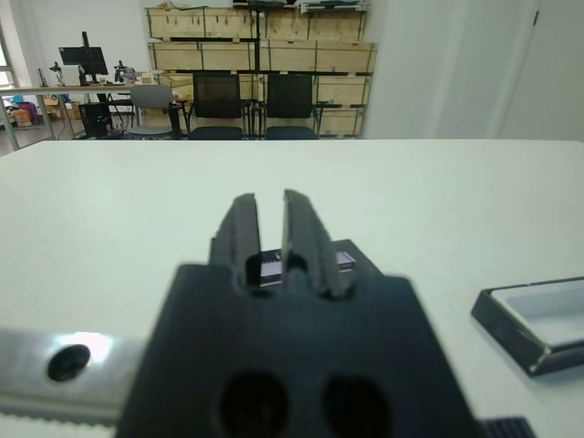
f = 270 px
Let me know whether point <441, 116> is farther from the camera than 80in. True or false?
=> true
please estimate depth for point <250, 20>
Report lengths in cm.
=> about 276.2cm
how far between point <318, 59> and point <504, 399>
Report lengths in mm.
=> about 3197mm
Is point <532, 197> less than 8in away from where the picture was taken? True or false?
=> false
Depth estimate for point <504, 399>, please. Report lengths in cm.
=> about 13.9cm
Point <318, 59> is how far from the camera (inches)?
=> about 109.8in
